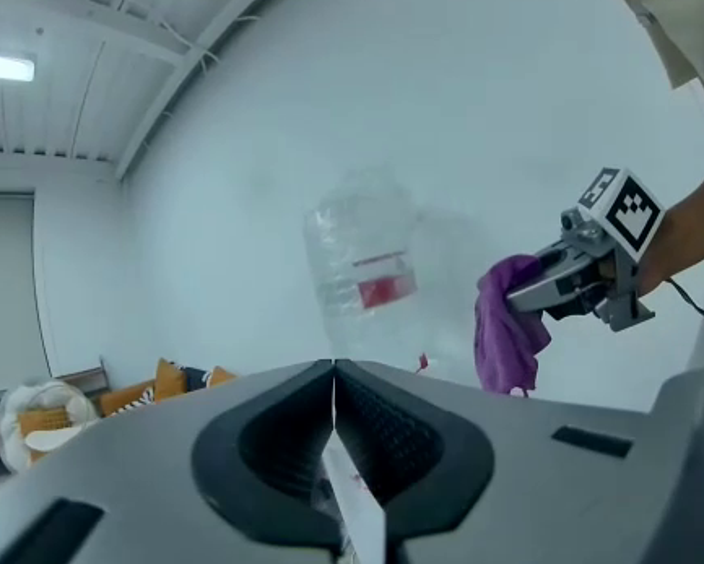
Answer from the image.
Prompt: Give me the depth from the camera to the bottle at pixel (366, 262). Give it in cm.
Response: 57.3 cm, roughly.

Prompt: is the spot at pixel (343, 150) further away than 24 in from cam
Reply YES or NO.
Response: YES

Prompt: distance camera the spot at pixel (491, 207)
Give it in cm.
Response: Close to 67.5 cm.

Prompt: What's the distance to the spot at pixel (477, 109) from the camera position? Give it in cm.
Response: The camera is 63.0 cm from the spot at pixel (477, 109).

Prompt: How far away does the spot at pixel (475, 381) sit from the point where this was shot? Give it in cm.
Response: I'd say 76.4 cm.

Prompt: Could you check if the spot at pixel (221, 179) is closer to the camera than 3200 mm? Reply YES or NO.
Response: YES

